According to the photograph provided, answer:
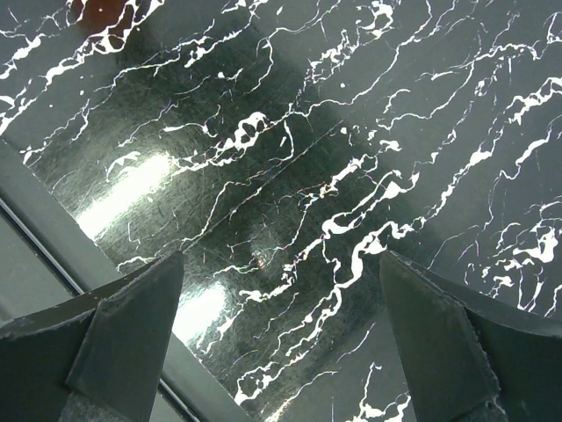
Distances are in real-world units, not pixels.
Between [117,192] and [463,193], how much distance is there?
0.35 m

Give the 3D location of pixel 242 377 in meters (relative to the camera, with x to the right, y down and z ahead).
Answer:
(-0.039, 0.154, 0.323)

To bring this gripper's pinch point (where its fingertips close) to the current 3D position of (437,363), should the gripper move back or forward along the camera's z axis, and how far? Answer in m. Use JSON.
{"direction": "back", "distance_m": 0.054}

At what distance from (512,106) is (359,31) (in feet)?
0.64

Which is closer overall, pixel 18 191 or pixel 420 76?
pixel 18 191

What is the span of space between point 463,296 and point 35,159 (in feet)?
1.20

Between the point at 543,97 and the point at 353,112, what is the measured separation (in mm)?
232

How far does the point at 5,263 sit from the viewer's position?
303 mm

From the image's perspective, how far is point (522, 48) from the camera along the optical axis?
0.40 m

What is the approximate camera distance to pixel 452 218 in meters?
0.36

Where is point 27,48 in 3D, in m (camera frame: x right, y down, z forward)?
(-0.243, -0.157, 0.322)

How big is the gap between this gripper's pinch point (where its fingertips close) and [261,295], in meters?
0.19

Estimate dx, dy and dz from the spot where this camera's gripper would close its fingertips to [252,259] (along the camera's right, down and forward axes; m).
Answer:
(-0.029, 0.024, 0.184)

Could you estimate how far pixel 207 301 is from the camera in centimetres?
32.5

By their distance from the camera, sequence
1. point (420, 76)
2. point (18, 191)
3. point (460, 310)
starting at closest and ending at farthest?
1. point (460, 310)
2. point (18, 191)
3. point (420, 76)

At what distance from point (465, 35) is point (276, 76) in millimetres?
226

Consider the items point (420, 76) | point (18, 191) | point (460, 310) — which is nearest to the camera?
point (460, 310)

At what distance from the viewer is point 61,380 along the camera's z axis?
0.07 metres

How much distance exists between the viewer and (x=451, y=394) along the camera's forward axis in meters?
0.09

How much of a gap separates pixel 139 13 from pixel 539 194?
1.536 feet

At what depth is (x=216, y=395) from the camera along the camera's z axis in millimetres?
320

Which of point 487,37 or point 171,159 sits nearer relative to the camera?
point 171,159

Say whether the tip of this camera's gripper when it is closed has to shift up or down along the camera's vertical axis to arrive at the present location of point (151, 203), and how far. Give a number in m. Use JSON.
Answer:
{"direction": "up", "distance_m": 0.030}

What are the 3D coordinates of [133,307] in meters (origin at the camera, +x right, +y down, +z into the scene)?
(-0.044, 0.027, 0.100)

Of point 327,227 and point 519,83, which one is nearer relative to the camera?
point 327,227

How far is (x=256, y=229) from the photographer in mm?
337

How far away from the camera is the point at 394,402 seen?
340 mm
